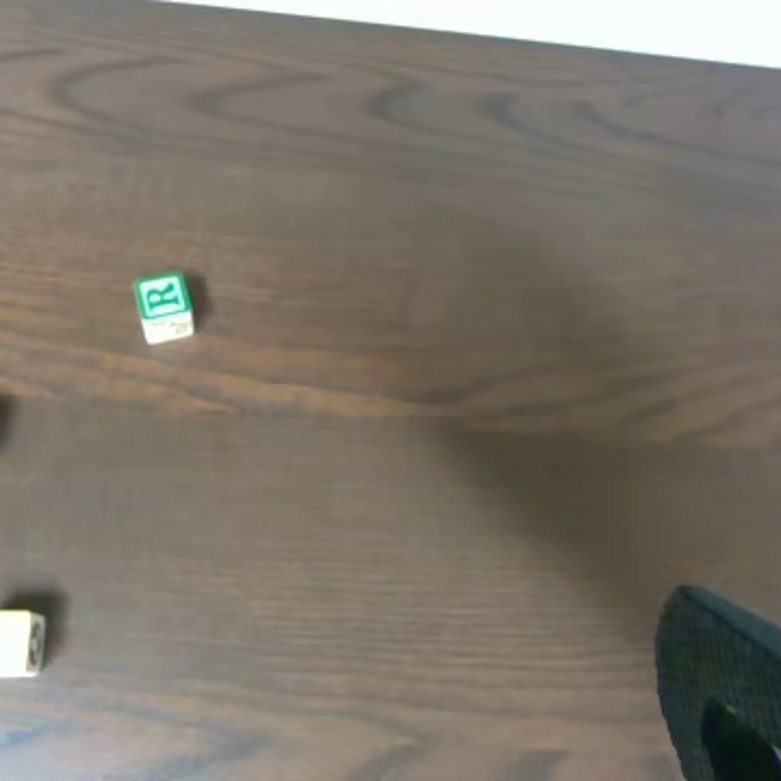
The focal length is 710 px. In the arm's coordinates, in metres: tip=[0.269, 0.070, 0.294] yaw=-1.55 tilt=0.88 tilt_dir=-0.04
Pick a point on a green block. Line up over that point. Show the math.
Green block: at (163, 293)
Spot straight below the gripper: (263, 702)
Gap right in the image ≈ -0.067 m
Gap up in the image ≈ 0.224 m
Image right, in the arm's axes = (cos(yaw), sin(yaw)) = (cos(-1.55), sin(-1.55)) = (0.021, -1.000)
Image up, in the arm's axes = (-sin(yaw), cos(yaw)) = (1.000, 0.021)
Move = gap right * image right + gap up * image up = -0.067 * (0.021, -1.000) + 0.224 * (1.000, 0.021) = (0.223, 0.072) m
Target = tip + move = (0.269, 0.070) + (0.223, 0.072) = (0.492, 0.142) m
Length of the move = sqrt(0.223^2 + 0.072^2) = 0.234 m
Lined up before moving (within 0.02 m)? 0.234 >= 0.02, so no
